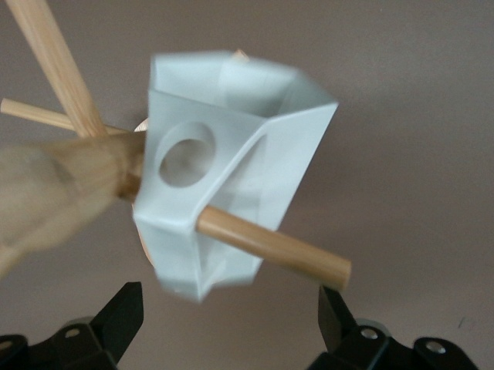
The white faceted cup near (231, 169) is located 9.3 cm from the end effector's fingertips.
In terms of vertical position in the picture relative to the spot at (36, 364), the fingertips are further up.
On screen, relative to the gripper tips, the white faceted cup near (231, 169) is higher.
